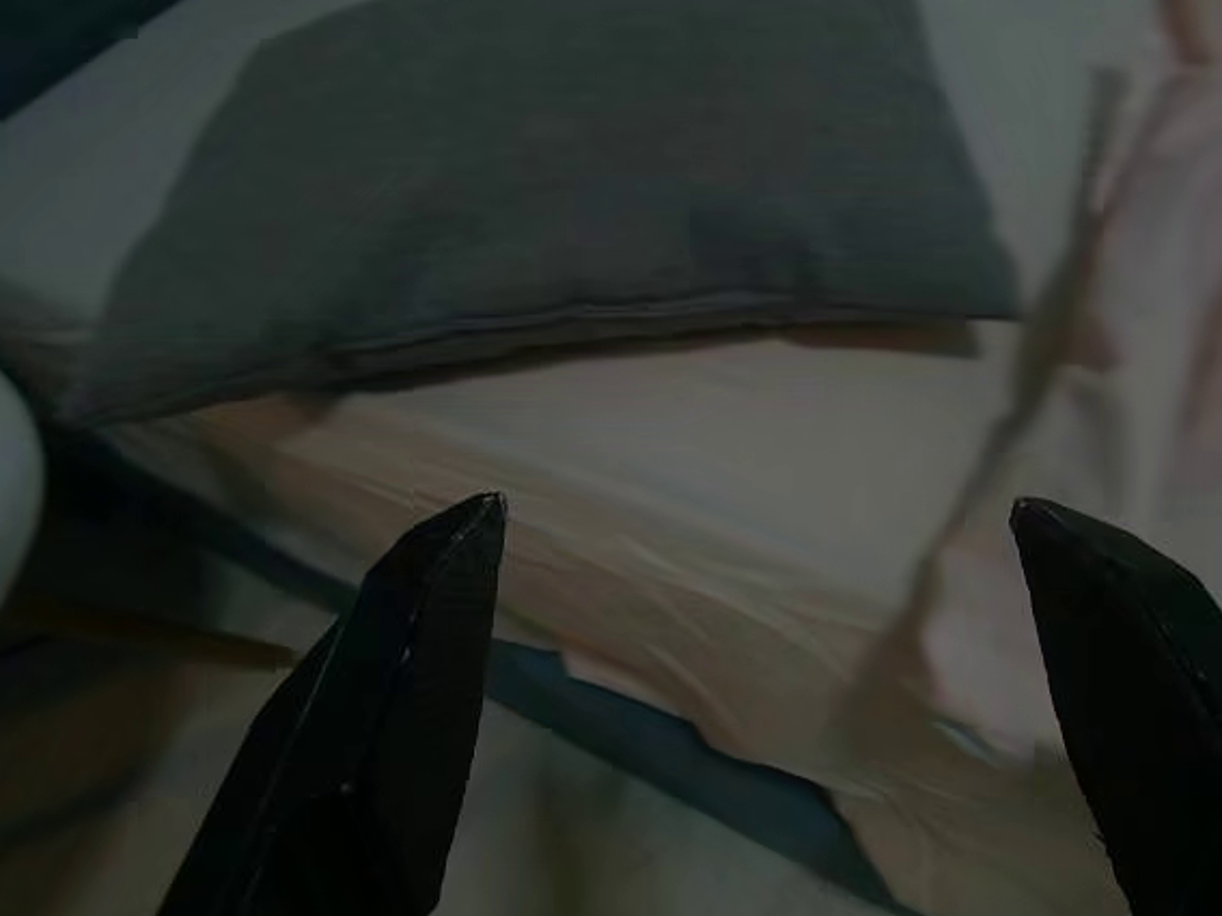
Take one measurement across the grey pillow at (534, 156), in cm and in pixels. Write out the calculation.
Real size ≈ 38.3 cm
Edges: (171, 200), (948, 108)
Size in the image = √((948 − 171)² + (200 − 108)²) = 782 px
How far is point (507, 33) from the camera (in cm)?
42.9
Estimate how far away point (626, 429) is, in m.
0.402
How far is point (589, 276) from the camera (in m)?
0.374
